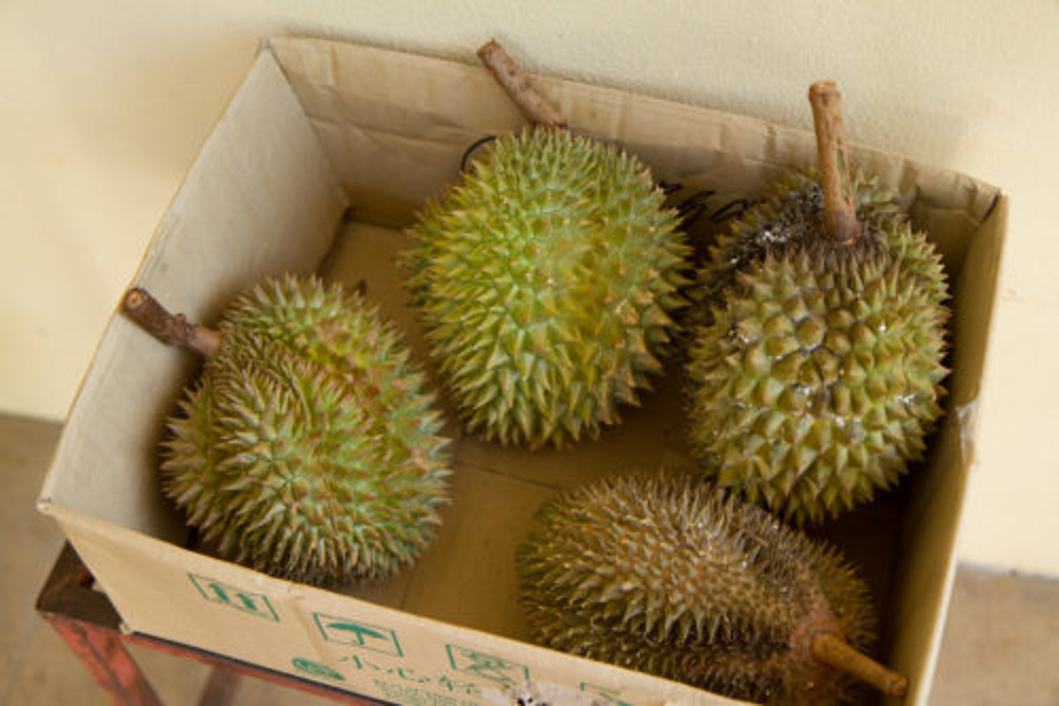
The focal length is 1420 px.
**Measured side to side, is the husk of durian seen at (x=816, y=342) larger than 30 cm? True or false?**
False

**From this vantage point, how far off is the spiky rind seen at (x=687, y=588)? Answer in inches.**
36.2

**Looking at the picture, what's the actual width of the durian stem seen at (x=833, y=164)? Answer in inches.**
0.7

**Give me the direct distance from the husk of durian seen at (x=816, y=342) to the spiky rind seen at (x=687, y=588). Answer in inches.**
7.1

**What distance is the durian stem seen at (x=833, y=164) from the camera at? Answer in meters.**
0.922

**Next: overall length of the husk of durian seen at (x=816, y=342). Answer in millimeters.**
288

